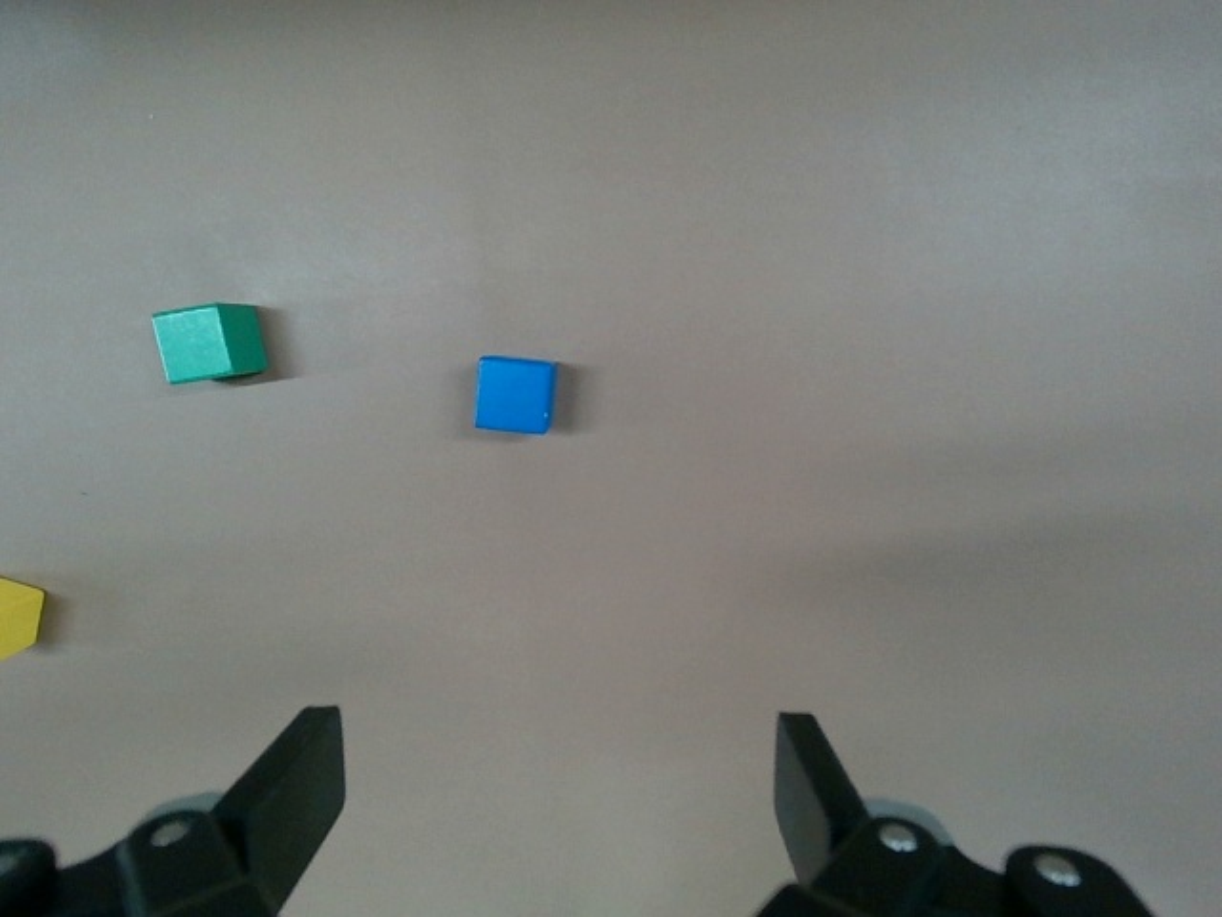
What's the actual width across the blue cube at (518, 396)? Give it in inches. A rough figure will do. 2 inches wide.
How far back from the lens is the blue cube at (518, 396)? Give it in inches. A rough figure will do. Somewhere near 20 inches.
